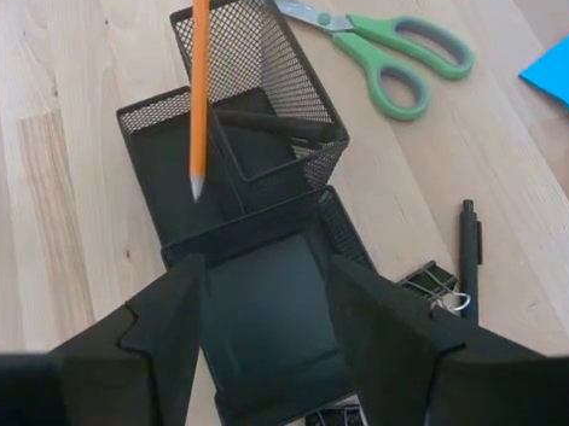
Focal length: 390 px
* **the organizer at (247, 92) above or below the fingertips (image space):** Above.
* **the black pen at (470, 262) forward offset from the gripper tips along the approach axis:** 5.0 inches.
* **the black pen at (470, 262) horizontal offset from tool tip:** Right by 5.4 inches.
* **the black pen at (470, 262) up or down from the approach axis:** Down.
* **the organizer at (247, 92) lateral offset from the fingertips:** Left by 0.2 inches.
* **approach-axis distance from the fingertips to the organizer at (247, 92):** 8.0 inches.
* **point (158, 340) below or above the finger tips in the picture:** Below.
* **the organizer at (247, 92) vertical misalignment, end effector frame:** Up by 1.3 inches.
